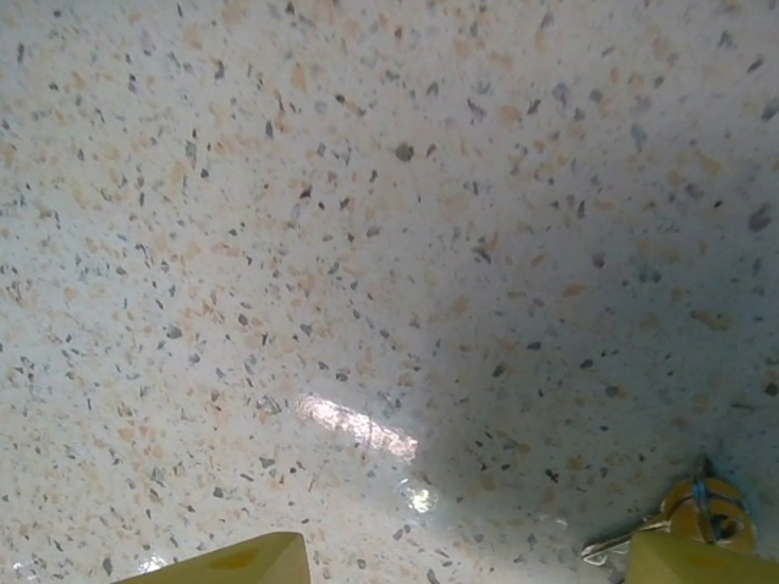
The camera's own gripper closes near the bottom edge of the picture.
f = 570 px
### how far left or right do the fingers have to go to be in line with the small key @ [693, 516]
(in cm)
3.9 right

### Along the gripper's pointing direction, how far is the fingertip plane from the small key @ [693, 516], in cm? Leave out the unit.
0.7

